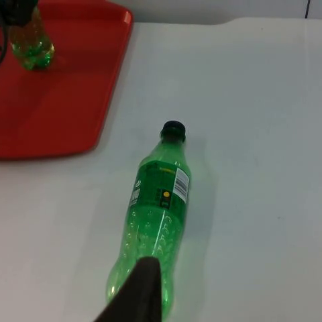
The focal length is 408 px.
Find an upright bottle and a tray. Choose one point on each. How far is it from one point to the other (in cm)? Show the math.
Upright bottle: pixel (30, 47), depth ≈ 62.5 cm
Tray: pixel (39, 108), depth ≈ 59.5 cm
Offset in the image plane ≈ 10.0 cm
Depth offset = 62.5 - 59.5 = 3.0 cm
Straight-line distance = √(offset in the image plane² + depth offset²) = √(10.0² + 3.0²) = 10.4 cm
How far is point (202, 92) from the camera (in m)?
0.603
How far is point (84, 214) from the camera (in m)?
0.475
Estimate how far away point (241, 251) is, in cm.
43.2
